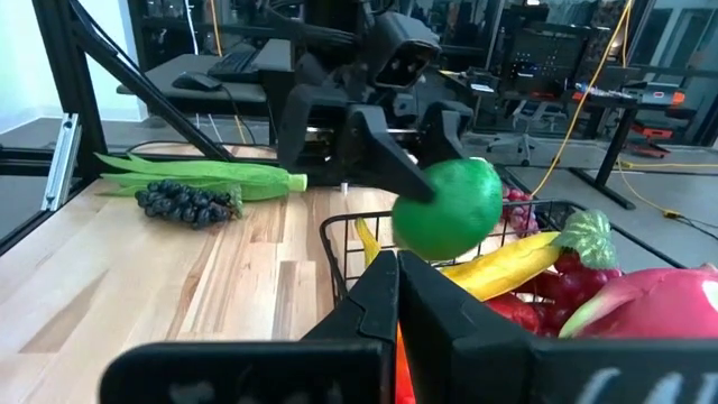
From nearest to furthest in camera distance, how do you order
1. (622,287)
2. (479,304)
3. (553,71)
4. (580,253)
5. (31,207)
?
(479,304)
(622,287)
(580,253)
(31,207)
(553,71)

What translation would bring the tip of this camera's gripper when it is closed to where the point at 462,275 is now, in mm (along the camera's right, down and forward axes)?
(72, 44, 199)

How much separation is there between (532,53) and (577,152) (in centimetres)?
174.3

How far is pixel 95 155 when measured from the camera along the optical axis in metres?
0.559

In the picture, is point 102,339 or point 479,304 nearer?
point 479,304

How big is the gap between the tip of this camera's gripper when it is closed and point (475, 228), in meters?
0.127

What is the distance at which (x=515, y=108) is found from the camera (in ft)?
10.320

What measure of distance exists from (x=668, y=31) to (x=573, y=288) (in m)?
4.389

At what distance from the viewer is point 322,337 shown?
0.192 ft

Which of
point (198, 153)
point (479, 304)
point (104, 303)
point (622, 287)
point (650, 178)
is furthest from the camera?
point (650, 178)

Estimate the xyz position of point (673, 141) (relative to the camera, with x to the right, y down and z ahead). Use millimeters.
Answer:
(3208, -618, 3741)

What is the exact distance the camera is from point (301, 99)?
0.241m

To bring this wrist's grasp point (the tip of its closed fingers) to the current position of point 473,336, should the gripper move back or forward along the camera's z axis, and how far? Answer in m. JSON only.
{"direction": "back", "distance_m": 0.051}

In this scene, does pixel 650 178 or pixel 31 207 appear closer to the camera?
pixel 31 207

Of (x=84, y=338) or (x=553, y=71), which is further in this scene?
(x=553, y=71)

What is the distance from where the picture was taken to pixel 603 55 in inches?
83.60

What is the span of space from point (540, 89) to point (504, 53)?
0.971ft

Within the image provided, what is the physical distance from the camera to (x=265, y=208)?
55.5cm

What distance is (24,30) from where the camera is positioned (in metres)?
2.589

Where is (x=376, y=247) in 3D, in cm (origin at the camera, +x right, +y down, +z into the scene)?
(0.9, 3.9, 31.0)

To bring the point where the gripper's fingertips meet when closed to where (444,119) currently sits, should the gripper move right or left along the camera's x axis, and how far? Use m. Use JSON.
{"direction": "right", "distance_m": 0.051}

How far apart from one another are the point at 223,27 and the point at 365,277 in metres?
3.562

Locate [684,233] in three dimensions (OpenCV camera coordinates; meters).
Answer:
(2.111, 0.216, 2.376)

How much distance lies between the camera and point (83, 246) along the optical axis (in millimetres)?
434

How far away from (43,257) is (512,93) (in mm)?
2190

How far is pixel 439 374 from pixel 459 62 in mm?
3777

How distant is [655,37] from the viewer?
339.3cm
